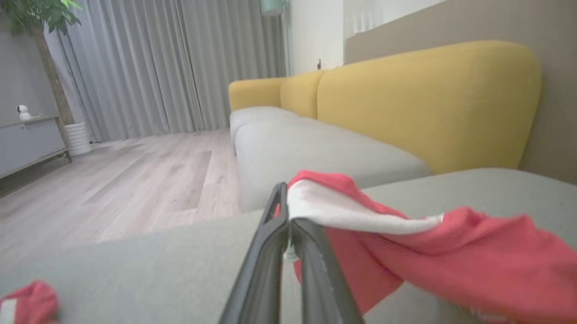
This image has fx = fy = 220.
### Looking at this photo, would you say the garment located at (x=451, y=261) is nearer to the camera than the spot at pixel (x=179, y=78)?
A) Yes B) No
A

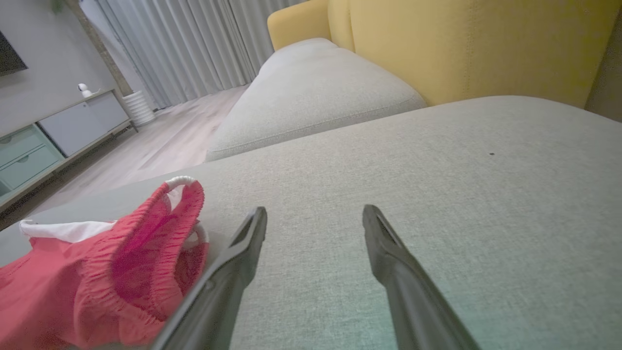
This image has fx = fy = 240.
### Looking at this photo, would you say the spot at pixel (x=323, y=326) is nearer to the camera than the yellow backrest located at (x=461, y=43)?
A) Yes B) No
A

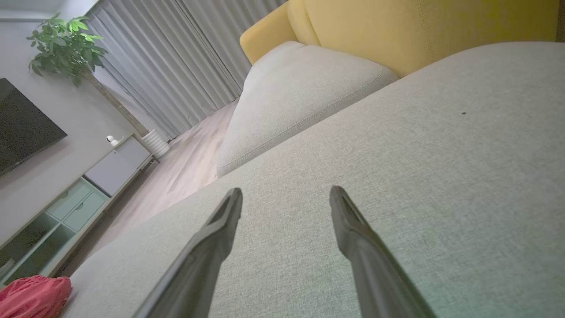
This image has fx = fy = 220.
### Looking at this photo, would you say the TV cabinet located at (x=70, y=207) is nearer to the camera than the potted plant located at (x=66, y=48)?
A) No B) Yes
B

